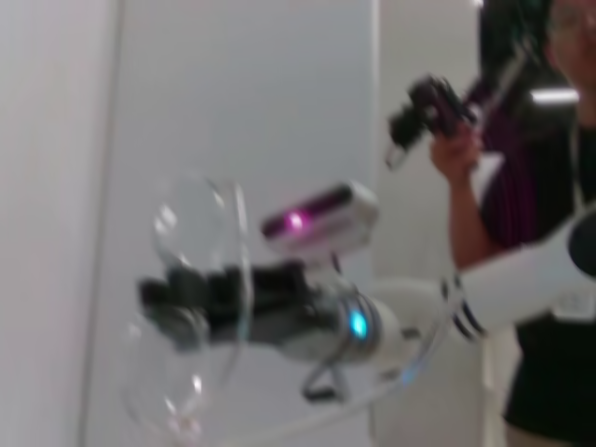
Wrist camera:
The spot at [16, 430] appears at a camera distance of 0.64 meters.
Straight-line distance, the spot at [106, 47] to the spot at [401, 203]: 0.94 meters.
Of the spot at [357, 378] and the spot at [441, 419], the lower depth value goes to the spot at [357, 378].
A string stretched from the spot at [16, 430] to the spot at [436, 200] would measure 1.20 meters.
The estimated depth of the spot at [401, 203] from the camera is 1.57 meters.
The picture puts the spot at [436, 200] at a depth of 1.57 meters.
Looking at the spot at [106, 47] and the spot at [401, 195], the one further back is the spot at [401, 195].
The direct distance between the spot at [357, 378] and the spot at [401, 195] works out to 0.91 meters.
